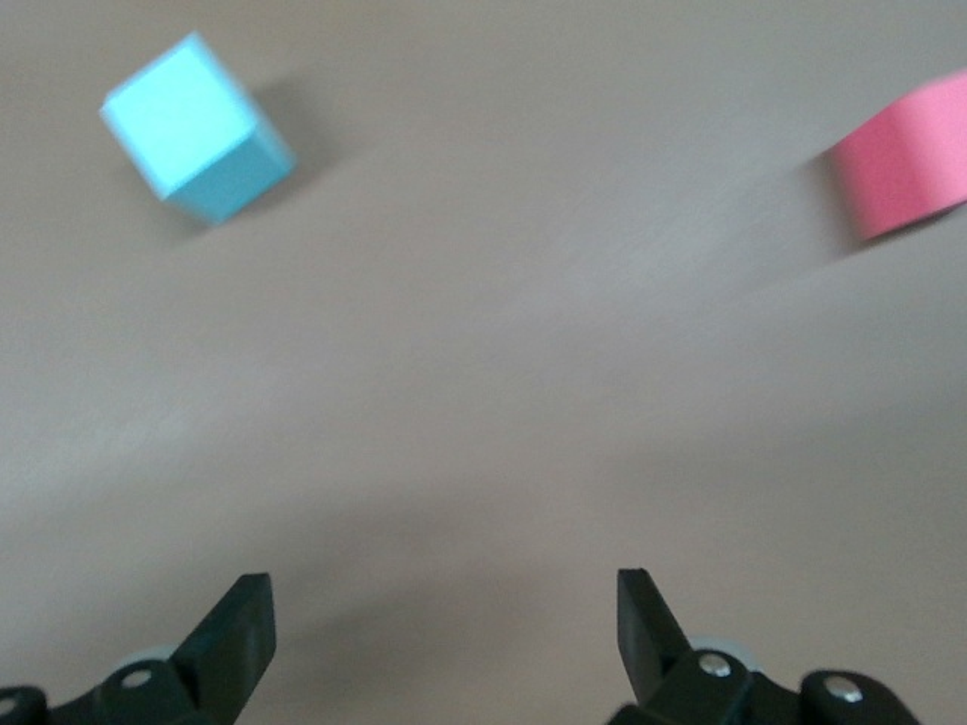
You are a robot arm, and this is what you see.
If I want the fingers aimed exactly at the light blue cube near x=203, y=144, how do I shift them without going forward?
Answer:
Left 13.4 centimeters / up 15.7 centimeters.
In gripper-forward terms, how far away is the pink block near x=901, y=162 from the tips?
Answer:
16.2 centimeters.
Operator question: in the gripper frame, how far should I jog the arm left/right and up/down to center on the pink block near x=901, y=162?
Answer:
Right 23.3 centimeters / up 15.0 centimeters.
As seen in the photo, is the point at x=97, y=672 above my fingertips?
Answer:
No.
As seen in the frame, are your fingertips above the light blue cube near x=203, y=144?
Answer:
No.
